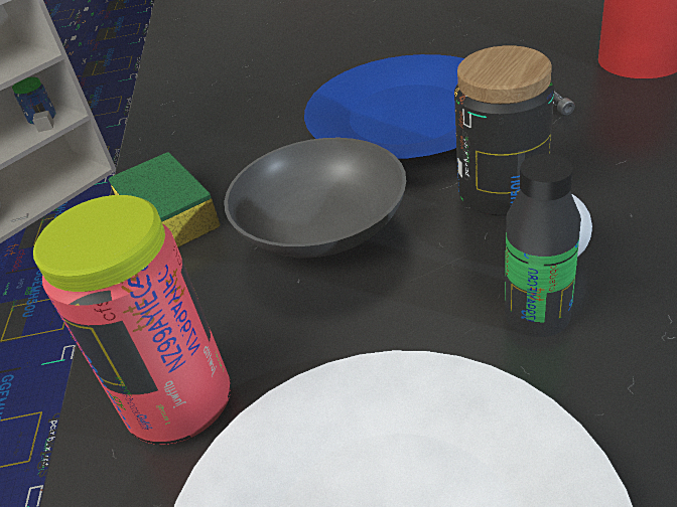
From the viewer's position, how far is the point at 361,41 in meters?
0.865

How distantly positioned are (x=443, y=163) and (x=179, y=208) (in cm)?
24.3

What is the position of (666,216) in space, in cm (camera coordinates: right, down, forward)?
(26.0, -2.9, 53.3)

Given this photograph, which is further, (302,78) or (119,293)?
(302,78)

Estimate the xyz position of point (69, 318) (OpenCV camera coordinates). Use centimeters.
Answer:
(-14.3, 3.5, 36.6)

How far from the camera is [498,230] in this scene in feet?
1.806

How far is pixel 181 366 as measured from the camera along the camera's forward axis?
401 mm

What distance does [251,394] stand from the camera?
461 mm

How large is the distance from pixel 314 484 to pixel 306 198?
0.938 feet

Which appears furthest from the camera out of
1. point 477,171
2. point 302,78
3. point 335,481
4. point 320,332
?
point 302,78

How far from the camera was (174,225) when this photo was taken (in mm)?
581

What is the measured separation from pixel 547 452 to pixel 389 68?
0.506 m

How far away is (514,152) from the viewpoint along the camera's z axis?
0.516 metres

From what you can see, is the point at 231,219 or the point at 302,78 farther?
the point at 302,78

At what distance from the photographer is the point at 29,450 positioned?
1.345 meters

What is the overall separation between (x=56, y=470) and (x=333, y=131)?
399mm

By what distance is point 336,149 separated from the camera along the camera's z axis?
0.621 meters
